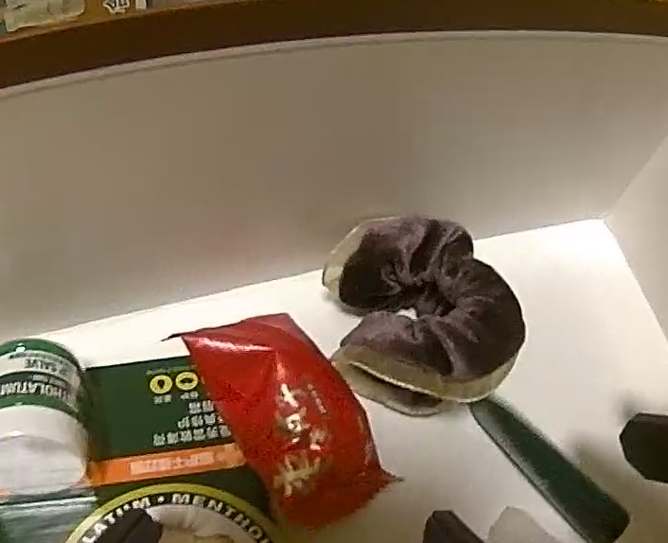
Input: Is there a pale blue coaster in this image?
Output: no
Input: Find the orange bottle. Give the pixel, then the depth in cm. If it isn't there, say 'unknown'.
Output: unknown
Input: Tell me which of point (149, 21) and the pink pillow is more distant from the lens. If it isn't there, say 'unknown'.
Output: unknown
